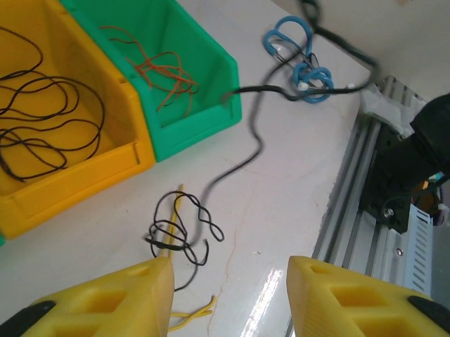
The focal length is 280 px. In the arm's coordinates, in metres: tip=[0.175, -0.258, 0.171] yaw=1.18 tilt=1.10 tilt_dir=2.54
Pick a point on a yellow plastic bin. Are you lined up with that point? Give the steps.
Yellow plastic bin: at (29, 203)
Spot straight below the gripper: (157, 320)
Error right in the image ~ -0.102 m
Error up in the image ~ 0.062 m
Image right, in the arm's axes = (cos(yaw), sin(yaw)) = (cos(1.18), sin(1.18)) = (0.381, 0.925)
Image up, in the arm's axes = (-sin(yaw), cos(yaw)) = (-0.925, 0.381)
Move = error right * image right + error up * image up = -0.102 * (0.381, 0.925) + 0.062 * (-0.925, 0.381) = (-0.096, -0.071) m
Goal = tip + move = (0.175, -0.258) + (-0.096, -0.071) = (0.079, -0.329) m
Distance to move = sqrt((-0.096)**2 + (-0.071)**2) = 0.119 m
Lined up (within 0.02 m)? 0.119 >= 0.02, so no
